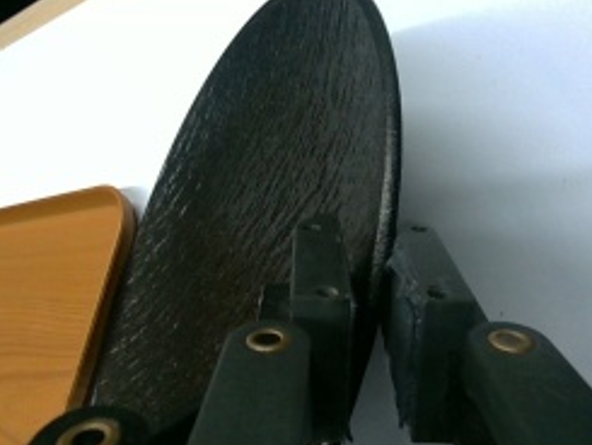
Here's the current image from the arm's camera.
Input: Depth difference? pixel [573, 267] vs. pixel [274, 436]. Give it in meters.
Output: 0.099
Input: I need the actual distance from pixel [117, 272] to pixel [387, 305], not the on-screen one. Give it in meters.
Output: 0.211
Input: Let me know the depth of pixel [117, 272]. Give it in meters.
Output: 0.272
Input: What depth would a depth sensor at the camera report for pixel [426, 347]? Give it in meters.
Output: 0.074
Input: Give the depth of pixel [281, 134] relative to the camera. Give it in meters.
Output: 0.176
